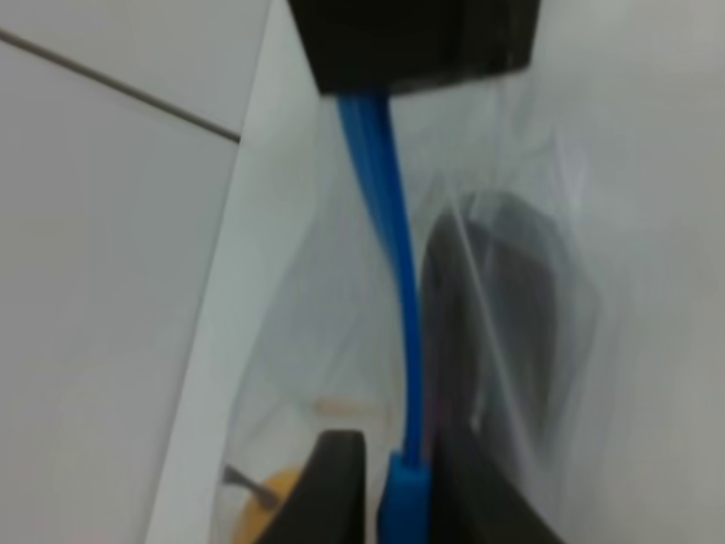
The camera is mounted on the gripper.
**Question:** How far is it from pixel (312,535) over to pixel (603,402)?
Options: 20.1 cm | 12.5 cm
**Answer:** 20.1 cm

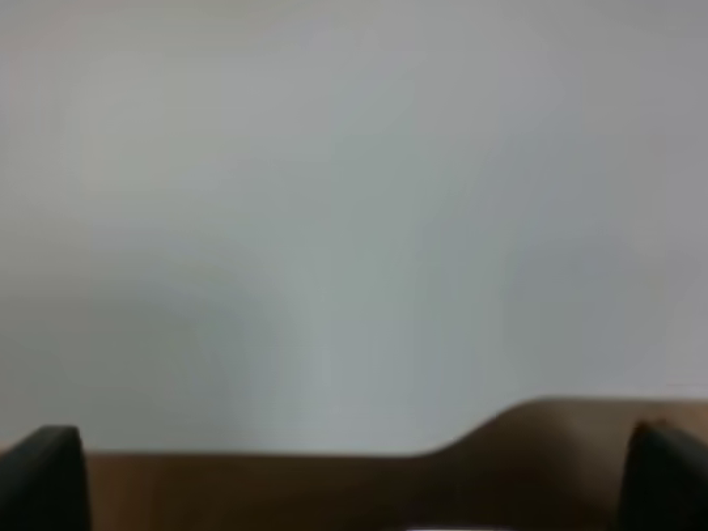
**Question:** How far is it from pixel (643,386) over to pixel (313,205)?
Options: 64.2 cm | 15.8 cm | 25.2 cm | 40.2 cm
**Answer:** 15.8 cm

